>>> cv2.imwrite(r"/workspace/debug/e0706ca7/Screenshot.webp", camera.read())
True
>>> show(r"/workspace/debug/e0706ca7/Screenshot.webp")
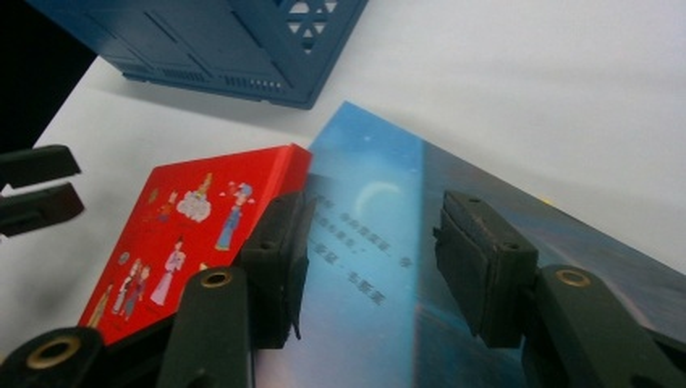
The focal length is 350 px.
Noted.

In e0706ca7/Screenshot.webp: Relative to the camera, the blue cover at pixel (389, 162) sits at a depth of 159 millimetres.
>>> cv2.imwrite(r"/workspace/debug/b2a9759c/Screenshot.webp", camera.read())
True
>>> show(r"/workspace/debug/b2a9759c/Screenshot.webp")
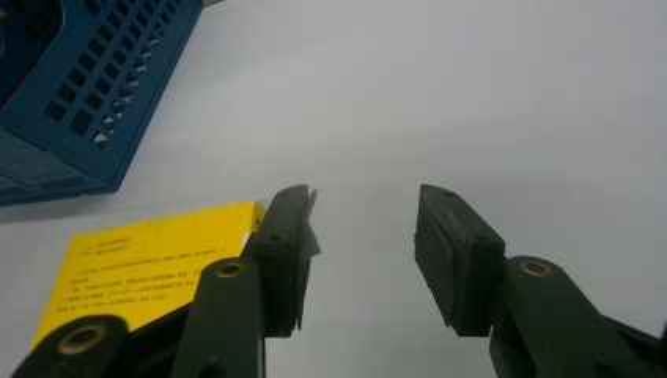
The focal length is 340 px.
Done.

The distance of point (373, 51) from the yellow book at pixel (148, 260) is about 209 millimetres.
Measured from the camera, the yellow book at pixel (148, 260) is 206 millimetres away.
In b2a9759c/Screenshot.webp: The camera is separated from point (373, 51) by 254 millimetres.
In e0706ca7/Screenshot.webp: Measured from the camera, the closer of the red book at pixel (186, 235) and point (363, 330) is point (363, 330).
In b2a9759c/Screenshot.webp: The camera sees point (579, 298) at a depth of 61 millimetres.
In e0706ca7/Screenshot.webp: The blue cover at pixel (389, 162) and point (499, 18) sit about 128 millimetres from each other.
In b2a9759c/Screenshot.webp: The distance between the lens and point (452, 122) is 198 millimetres.
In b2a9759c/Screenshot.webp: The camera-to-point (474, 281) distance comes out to 71 millimetres.
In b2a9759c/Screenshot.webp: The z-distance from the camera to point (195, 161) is 266 millimetres.
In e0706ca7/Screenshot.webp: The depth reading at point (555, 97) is 178 millimetres.
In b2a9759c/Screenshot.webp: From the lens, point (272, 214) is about 86 millimetres away.
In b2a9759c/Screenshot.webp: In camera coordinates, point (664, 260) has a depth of 132 millimetres.
